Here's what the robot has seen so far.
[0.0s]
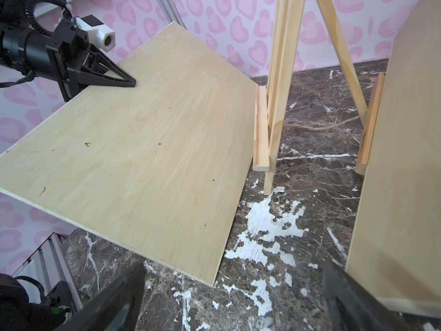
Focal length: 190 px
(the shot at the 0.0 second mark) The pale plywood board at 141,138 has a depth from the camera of 297 millimeters.
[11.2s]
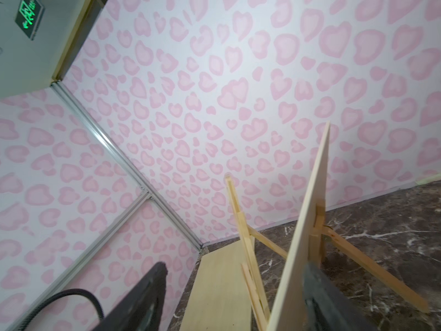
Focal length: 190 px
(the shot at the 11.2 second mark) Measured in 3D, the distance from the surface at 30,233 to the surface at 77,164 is 258 millimeters.
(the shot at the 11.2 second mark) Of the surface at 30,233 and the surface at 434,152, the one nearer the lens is the surface at 434,152.
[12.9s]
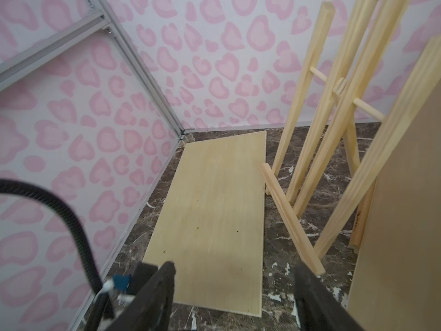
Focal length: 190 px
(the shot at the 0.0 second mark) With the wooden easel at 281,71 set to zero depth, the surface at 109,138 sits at 77 millimeters.
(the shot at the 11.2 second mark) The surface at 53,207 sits 673 millimeters from the camera.
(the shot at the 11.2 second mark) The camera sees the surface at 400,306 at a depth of 348 millimeters.
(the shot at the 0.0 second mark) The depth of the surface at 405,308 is 93 millimeters.
